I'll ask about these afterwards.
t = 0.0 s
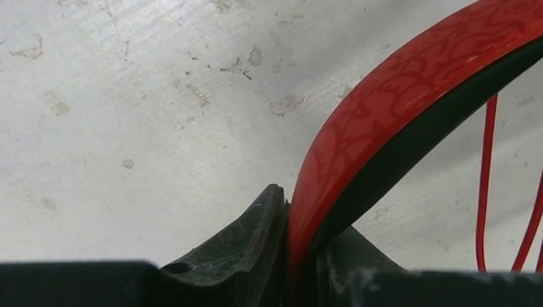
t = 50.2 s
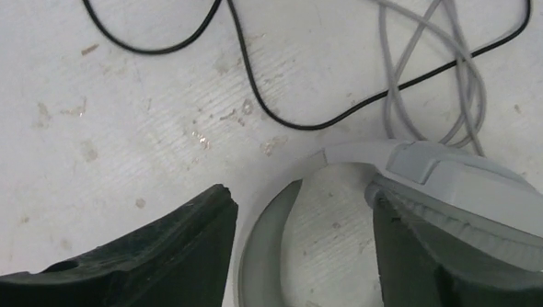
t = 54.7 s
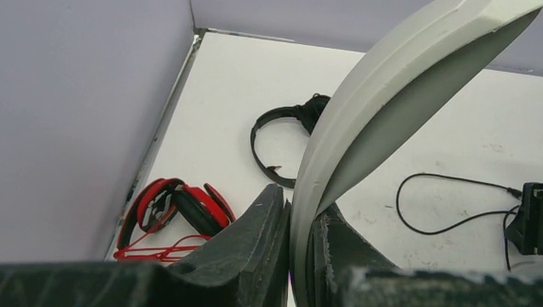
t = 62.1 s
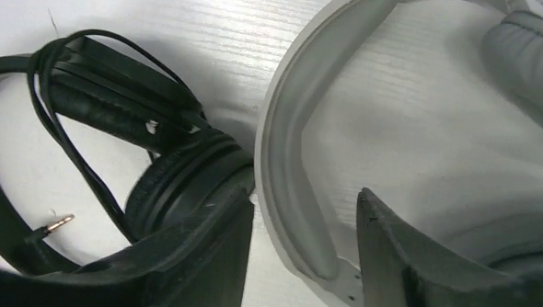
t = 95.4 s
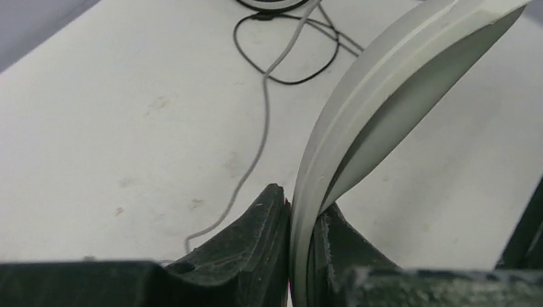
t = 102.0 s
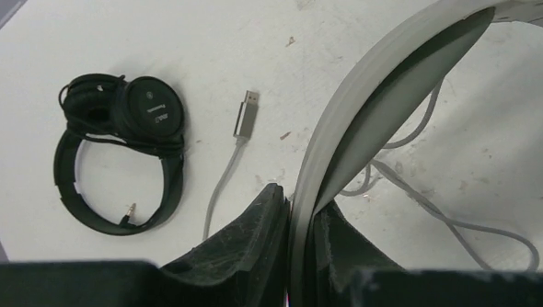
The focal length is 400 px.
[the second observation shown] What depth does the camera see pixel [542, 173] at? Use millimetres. approx. 286 millimeters
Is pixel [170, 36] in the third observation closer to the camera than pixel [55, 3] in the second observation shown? no
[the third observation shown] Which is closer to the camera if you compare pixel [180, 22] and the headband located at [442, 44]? the headband located at [442, 44]
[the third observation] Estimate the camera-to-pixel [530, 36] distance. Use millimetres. approx. 714 millimeters
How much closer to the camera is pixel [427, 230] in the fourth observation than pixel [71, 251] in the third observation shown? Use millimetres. 327 millimeters
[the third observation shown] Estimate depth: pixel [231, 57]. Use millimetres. approx. 815 millimeters
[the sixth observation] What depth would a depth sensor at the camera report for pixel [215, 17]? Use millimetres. approx. 425 millimeters
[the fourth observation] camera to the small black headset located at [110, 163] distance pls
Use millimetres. approx. 252 millimeters
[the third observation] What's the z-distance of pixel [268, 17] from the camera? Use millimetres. approx. 809 millimeters
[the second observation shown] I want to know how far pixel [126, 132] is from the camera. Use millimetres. approx. 285 millimeters
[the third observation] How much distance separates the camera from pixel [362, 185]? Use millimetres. approx. 648 millimeters
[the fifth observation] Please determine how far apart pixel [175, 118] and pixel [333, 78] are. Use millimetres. approx. 237 millimeters
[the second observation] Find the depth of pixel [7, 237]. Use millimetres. approx. 290 millimeters
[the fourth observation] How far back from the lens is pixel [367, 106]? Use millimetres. approx. 215 millimeters
